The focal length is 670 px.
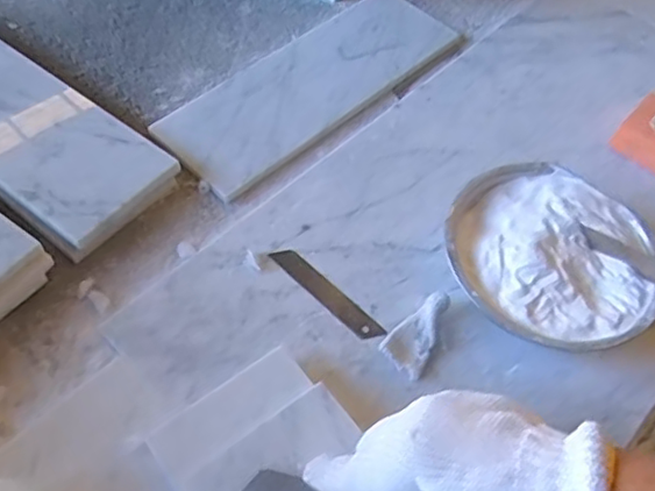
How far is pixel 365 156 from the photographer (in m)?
0.559

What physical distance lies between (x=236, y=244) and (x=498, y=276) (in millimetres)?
188

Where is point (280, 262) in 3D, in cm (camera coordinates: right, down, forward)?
(-3.4, 1.2, 49.2)

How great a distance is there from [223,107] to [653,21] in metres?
0.460

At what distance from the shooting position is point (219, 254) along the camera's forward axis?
1.608 feet

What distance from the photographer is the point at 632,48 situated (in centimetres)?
67.1

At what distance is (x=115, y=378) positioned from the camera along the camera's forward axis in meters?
0.432

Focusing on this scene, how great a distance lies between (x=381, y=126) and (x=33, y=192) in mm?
288

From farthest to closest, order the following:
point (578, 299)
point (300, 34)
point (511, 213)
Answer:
point (300, 34)
point (511, 213)
point (578, 299)

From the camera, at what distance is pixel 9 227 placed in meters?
0.452

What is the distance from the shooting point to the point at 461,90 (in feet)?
2.006

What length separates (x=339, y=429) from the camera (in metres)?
0.395

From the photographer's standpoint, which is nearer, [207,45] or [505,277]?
[505,277]

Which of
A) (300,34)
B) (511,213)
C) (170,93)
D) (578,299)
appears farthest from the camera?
(300,34)

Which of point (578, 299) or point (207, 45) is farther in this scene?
point (207, 45)

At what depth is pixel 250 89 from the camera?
0.589m

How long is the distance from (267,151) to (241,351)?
0.596 feet

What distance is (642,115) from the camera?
56.3 centimetres

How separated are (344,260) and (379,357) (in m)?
0.083

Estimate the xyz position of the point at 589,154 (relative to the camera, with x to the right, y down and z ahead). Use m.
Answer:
(0.225, -0.079, 0.580)

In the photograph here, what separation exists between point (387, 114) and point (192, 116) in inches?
6.70

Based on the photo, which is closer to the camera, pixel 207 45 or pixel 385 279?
pixel 385 279

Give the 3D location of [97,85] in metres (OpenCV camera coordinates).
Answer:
(-0.205, -0.143, 0.589)
